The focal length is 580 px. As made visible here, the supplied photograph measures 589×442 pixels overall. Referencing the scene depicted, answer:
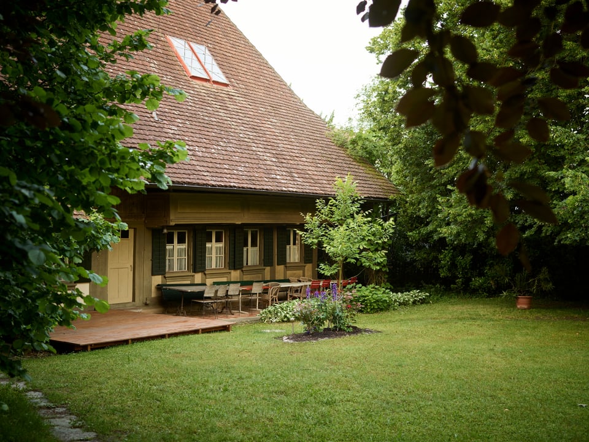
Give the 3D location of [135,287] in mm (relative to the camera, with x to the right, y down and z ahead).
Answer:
(-3891, 1633, 14133)

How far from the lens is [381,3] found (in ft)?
5.19

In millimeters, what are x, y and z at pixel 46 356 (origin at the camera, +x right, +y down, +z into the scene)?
(-4052, 2224, 9430)

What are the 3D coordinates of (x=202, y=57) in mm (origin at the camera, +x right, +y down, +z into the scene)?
(-2837, -5024, 17703)

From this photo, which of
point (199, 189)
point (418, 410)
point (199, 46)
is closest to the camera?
point (418, 410)

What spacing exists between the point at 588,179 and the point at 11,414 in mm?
11395

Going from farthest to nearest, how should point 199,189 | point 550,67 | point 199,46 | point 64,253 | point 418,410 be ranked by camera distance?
point 199,46, point 199,189, point 418,410, point 64,253, point 550,67

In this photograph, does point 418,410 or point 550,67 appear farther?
point 418,410

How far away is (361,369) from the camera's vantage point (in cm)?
834

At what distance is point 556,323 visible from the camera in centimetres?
1348

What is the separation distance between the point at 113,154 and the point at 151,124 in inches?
426

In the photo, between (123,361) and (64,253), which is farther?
(123,361)

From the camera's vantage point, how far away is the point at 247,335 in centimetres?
1167

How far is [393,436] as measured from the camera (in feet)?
18.0

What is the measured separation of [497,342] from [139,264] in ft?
27.7

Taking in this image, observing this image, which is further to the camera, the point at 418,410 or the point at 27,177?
the point at 418,410

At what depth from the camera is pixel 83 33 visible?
425 centimetres

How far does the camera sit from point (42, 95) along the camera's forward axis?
307 cm

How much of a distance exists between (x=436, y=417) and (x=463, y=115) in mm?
5235

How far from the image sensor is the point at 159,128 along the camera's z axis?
13.9 metres

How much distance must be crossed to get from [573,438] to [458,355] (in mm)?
4050

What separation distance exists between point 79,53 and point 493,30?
461 inches

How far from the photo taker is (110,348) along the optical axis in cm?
999
